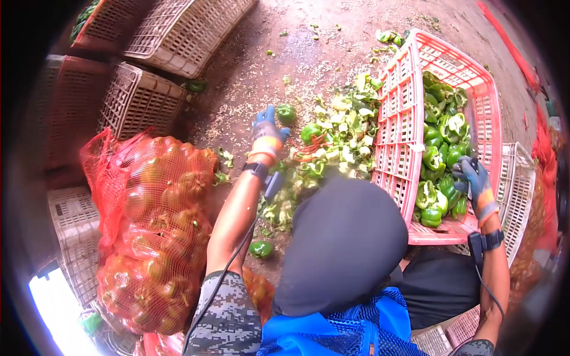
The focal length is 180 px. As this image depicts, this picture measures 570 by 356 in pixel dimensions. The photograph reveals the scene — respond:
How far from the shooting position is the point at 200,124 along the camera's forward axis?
0.615 m

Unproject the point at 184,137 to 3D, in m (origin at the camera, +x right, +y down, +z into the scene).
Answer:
(-0.431, -0.215, 0.631)

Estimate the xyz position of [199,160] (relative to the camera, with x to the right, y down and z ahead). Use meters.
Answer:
(-0.295, -0.097, 0.536)

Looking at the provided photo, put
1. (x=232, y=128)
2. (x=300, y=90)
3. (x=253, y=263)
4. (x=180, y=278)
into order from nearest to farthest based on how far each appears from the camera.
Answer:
(x=180, y=278) → (x=300, y=90) → (x=232, y=128) → (x=253, y=263)

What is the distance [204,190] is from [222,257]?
297 mm

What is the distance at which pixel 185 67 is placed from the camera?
49.1 cm

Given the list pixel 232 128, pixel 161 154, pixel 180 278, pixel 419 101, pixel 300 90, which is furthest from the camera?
pixel 232 128

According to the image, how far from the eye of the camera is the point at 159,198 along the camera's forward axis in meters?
0.403

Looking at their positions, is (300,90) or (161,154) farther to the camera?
(300,90)

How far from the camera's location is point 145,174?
385 mm

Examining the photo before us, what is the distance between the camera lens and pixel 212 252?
1.029 ft

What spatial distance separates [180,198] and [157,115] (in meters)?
0.375

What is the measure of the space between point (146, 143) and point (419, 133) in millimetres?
704

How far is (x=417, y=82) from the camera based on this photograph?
0.254 meters

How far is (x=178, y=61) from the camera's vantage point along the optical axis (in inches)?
16.99

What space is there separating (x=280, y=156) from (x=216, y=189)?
253 mm

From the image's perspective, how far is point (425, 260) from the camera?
1.334 ft

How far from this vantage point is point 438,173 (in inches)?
14.12

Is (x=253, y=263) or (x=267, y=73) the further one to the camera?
(x=253, y=263)

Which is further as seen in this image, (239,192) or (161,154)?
(161,154)

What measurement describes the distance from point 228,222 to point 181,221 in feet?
0.724

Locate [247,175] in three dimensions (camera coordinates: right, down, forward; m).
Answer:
(-0.094, -0.031, 0.393)

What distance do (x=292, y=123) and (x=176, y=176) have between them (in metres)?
0.394
